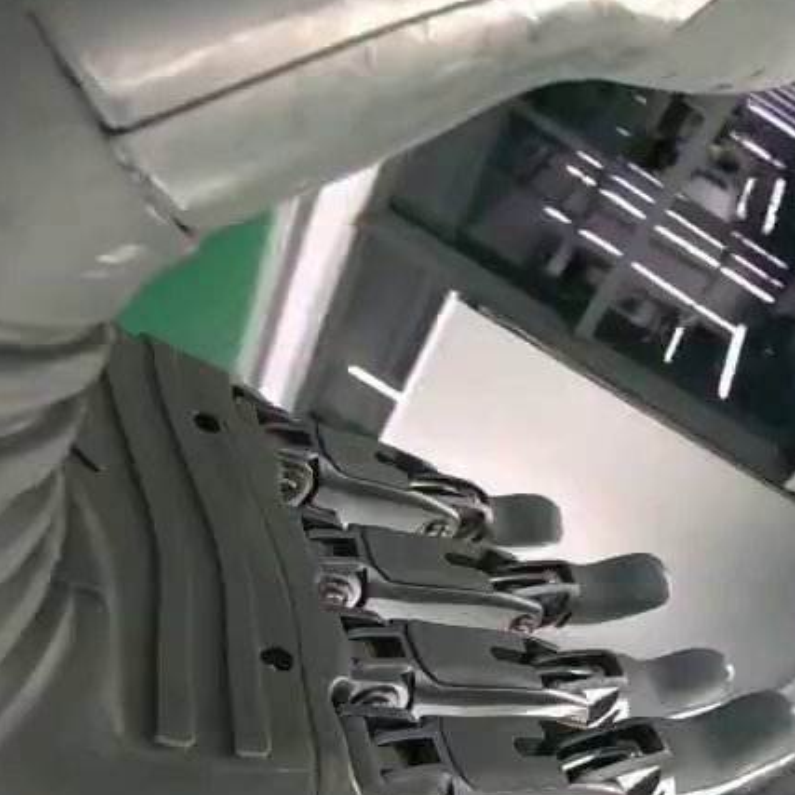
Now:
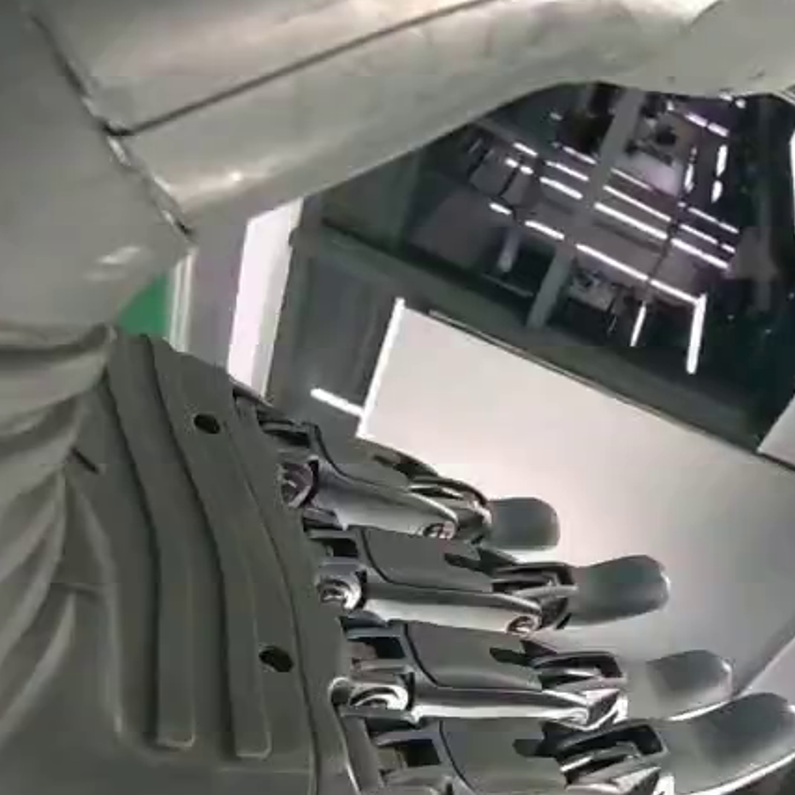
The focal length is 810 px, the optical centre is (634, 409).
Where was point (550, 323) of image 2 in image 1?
[596, 334]
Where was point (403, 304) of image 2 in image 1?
[455, 296]
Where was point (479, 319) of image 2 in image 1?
[526, 320]
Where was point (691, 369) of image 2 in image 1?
[723, 396]
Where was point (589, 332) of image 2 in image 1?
[630, 347]
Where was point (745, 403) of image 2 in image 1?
[777, 438]
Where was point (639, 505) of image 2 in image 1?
[661, 522]
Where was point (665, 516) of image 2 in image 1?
[686, 537]
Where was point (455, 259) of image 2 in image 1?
[510, 259]
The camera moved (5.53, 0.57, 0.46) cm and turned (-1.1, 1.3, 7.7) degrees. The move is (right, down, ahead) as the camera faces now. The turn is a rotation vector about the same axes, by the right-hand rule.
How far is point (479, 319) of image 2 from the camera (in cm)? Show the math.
In image 1: (526, 320)
Lens distortion: small
With the camera's turn undone = (526, 320) rotated by (1.1, -1.3, -7.7) degrees = (495, 321)
Disparity in x = 495 − 479 = 16 px
Pixels from centre = 495 − 634 = -139 px
Depth = (focal length × move right − pixels from centre × move ahead) ÷ disparity = (810 × 5.53 − (-139) × 0.46) ÷ 16 = (4479.3 − (-63.94)) ÷ 16 = 4543.24 ÷ 16 = 284.0 cm
